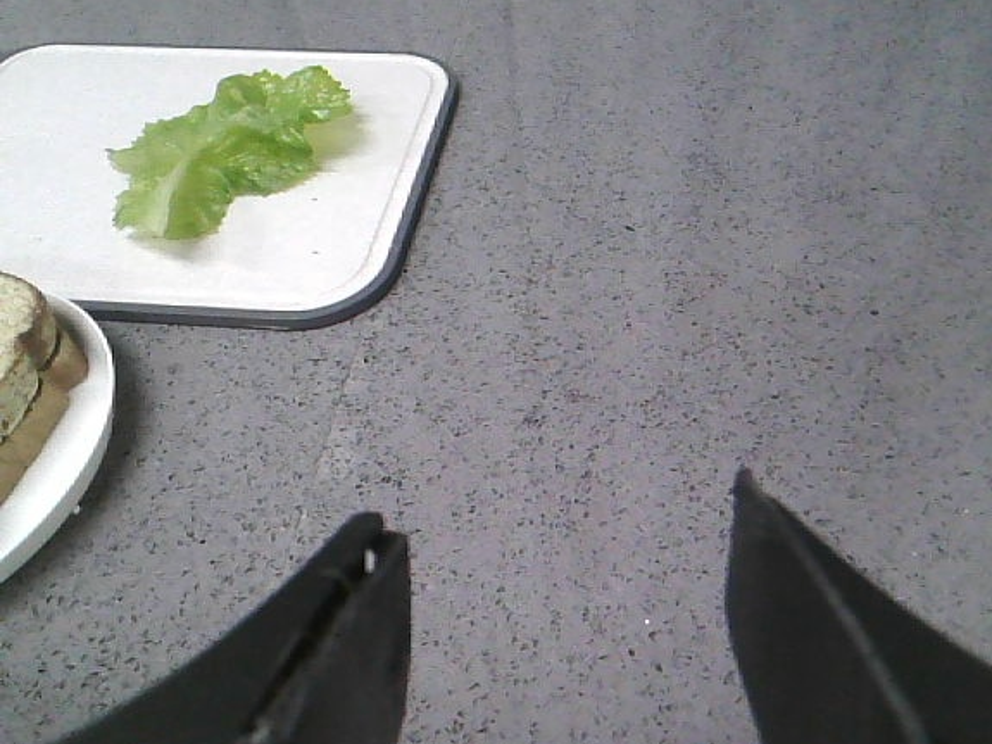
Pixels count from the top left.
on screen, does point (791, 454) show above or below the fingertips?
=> above
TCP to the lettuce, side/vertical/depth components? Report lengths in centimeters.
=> left 17 cm, up 1 cm, forward 37 cm
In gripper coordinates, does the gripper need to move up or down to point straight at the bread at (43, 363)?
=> down
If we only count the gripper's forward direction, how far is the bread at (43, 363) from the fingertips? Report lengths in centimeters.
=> roughly 22 cm
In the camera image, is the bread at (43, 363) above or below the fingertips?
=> above
